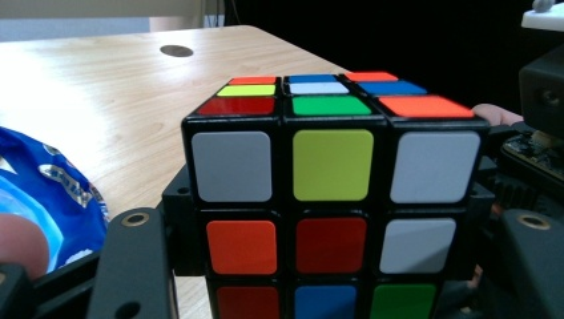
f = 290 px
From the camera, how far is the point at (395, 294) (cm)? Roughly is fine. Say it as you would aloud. seven centimetres
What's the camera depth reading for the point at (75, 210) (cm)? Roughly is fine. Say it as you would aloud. eighteen centimetres
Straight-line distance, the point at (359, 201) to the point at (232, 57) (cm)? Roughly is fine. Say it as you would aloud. forty-five centimetres
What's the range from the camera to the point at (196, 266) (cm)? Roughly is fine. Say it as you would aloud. eight centimetres
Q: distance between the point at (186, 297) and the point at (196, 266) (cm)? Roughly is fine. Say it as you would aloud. eleven centimetres
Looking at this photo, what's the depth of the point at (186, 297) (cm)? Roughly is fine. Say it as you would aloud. seventeen centimetres
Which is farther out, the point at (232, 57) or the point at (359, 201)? the point at (232, 57)
